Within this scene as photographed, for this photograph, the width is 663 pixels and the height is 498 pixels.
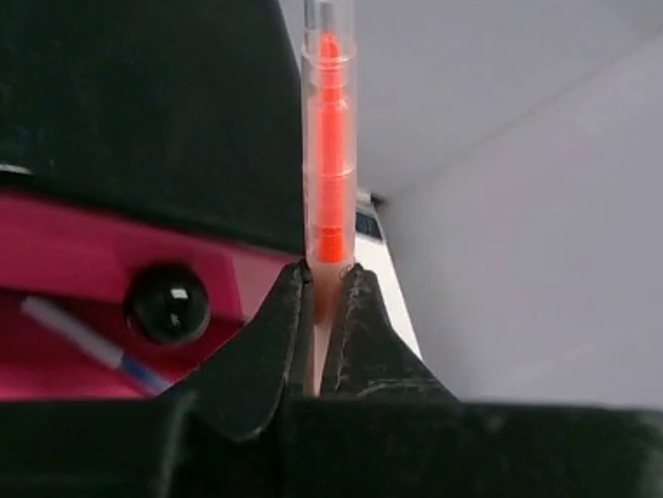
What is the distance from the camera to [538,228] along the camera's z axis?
2.190 ft

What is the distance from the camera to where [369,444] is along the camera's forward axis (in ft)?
0.117

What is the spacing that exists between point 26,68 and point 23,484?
20.2cm

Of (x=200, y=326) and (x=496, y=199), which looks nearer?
(x=200, y=326)

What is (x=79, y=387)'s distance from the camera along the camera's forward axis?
292 millimetres

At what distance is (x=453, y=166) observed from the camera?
29.36 inches

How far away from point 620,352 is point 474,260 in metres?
0.175

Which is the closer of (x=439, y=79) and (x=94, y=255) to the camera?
(x=94, y=255)

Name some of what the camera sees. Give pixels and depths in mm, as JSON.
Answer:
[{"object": "drawer box", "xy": [40, 44], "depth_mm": 215}, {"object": "red pen", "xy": [326, 131], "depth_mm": 124}]

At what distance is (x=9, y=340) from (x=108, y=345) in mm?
40

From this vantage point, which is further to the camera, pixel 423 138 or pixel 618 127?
pixel 423 138

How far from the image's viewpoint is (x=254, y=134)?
0.283 m

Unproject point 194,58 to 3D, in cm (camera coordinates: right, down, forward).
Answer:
(-5.6, -7.7, 27.4)

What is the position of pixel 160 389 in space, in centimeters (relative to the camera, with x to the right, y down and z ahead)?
(-7.7, 6.3, 31.8)

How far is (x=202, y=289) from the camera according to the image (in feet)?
0.832

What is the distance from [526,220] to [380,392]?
2.053 feet

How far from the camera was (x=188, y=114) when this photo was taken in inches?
10.03

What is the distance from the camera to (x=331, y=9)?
0.370ft
